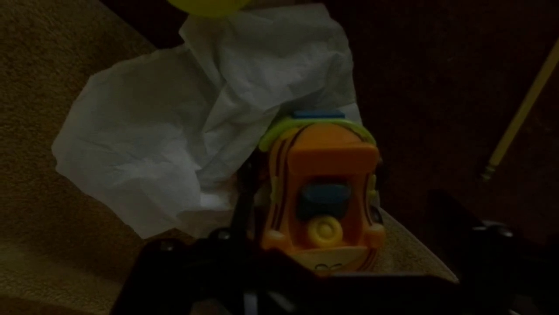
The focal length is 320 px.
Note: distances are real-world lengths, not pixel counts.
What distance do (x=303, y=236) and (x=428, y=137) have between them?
121 millimetres

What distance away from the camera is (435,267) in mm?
266

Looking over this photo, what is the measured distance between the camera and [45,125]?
0.194 m

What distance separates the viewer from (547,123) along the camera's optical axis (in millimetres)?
235

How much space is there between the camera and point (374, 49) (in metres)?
0.203

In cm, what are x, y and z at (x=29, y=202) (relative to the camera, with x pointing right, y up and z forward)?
(-16.6, -2.9, 21.1)

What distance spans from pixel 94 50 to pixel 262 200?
13.0 cm

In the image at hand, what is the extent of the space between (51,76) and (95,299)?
0.151m

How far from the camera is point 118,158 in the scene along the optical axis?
17.3 cm

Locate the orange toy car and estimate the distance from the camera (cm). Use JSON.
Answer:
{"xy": [323, 197], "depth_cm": 17.6}

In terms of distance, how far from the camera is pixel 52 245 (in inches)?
8.80

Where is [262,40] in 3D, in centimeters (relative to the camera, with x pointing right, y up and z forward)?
(-1.1, 6.7, 18.1)

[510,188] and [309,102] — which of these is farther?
[510,188]

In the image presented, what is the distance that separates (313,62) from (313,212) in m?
0.087

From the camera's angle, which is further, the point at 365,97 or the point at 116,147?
the point at 365,97

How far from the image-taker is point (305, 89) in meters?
0.189

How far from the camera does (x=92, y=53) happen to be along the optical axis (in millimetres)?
181
